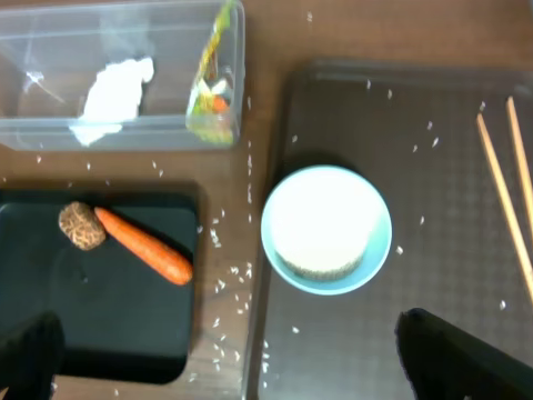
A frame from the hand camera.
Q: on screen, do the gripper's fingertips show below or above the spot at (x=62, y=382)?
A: above
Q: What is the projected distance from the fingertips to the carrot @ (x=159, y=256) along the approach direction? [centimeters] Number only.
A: 23.6
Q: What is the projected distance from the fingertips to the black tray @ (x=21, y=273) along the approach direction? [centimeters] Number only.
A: 26.4
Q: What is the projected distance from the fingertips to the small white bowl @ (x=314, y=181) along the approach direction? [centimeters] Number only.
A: 26.2
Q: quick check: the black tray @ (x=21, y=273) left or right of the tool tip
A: left
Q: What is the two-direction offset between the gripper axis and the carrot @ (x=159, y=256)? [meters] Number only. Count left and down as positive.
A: 0.075, 0.142
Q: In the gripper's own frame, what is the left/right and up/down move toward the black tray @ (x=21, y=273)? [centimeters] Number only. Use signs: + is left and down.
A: 24.5, 18.7
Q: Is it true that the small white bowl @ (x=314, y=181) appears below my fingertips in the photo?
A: no
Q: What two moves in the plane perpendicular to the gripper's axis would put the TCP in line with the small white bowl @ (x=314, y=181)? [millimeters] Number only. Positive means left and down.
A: -82, 70
